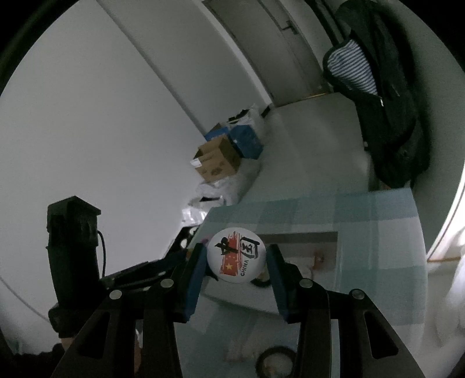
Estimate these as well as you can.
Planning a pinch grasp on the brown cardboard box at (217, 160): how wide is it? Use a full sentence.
The true width of the brown cardboard box at (217, 160) is 29.2 cm.

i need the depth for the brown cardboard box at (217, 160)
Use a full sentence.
Looking through the camera, the brown cardboard box at (217, 160) is about 112.5 cm away.

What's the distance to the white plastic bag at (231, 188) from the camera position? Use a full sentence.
Looking through the camera, the white plastic bag at (231, 188) is about 112.7 cm away.

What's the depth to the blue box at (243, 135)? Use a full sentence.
Seen from the camera, the blue box at (243, 135) lies at a depth of 129.2 cm.

